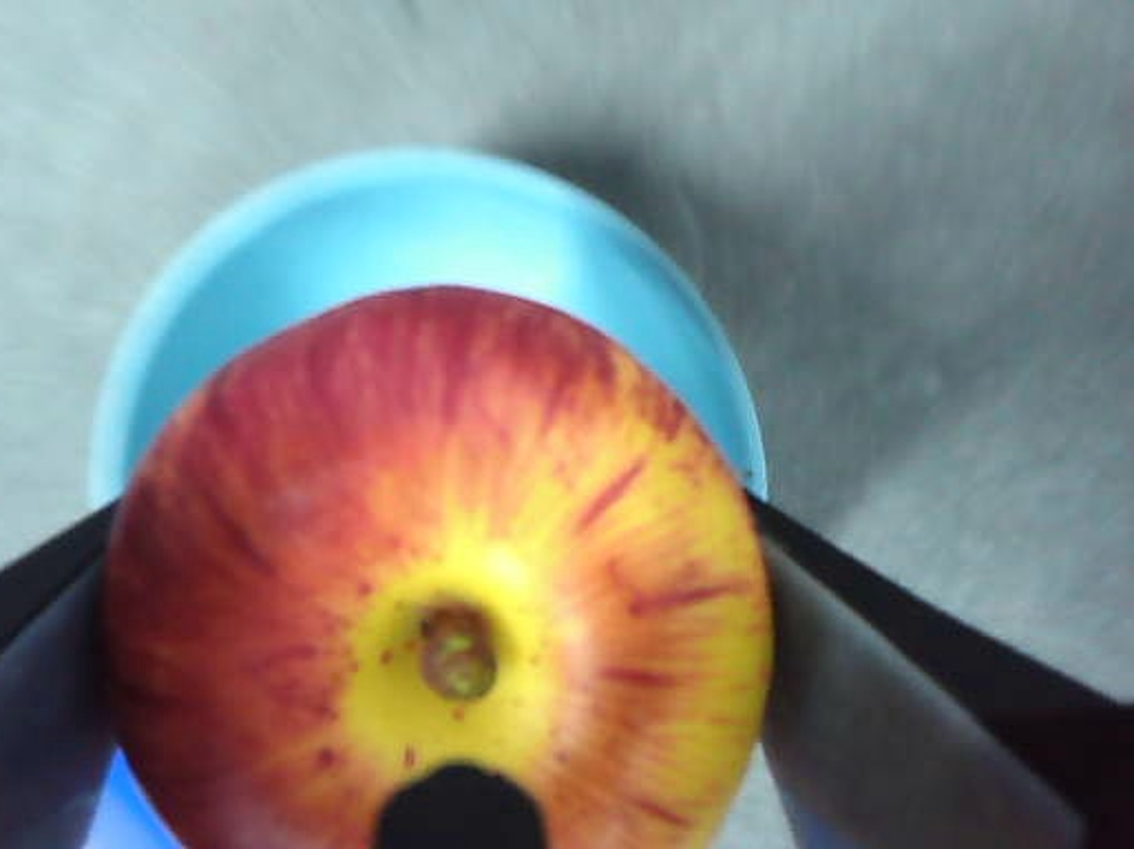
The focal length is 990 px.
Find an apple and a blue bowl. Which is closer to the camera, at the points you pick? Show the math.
Apple: at (436, 533), depth ≈ 8.9 cm
Blue bowl: at (376, 219), depth ≈ 19.8 cm
Depths: 8.9 < 19.8
Closer to the camera: apple
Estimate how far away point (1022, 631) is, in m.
0.211
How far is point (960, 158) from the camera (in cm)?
21.3
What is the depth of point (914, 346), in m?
0.215
